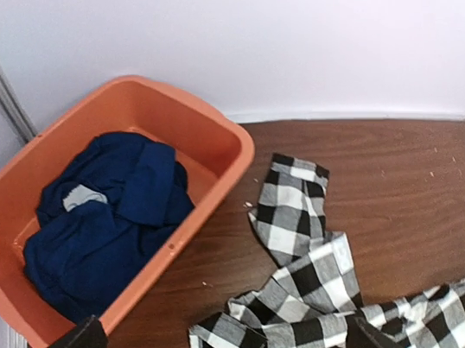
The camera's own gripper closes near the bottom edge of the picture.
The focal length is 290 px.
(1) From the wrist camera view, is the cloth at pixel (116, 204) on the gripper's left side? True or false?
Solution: true
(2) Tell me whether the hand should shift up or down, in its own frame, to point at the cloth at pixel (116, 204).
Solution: down
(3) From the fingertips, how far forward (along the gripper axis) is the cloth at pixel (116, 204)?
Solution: 29.2 cm
